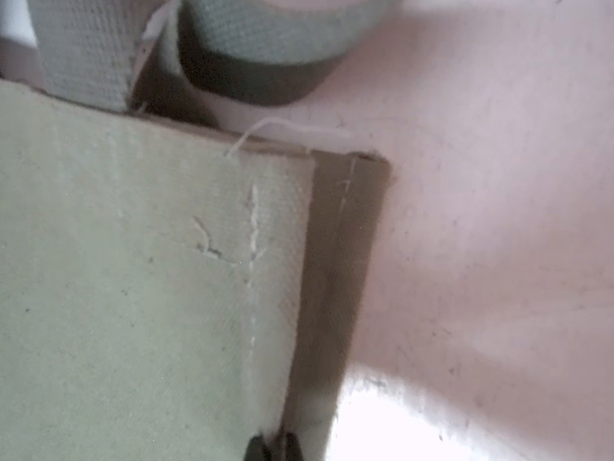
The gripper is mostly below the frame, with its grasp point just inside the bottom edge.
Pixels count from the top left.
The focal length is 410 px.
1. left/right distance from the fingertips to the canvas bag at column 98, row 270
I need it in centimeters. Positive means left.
+5.2
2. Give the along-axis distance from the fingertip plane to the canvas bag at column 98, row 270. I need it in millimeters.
35
